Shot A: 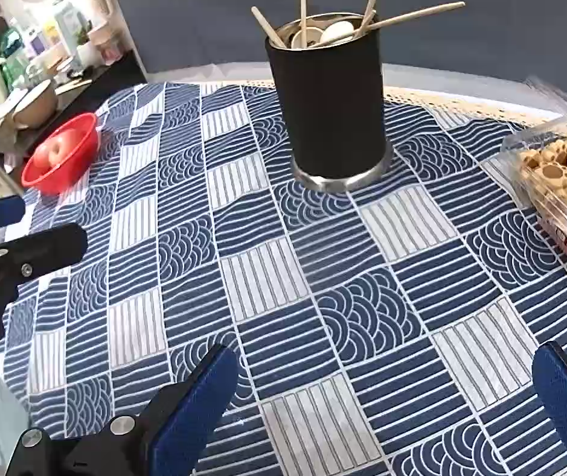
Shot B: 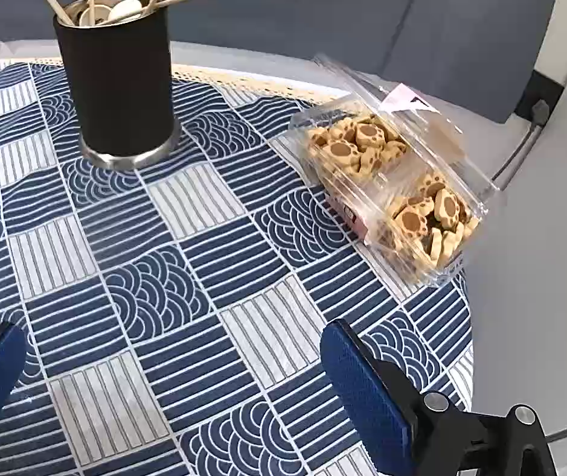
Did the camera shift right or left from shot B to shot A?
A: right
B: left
B

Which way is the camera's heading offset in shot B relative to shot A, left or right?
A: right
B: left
A

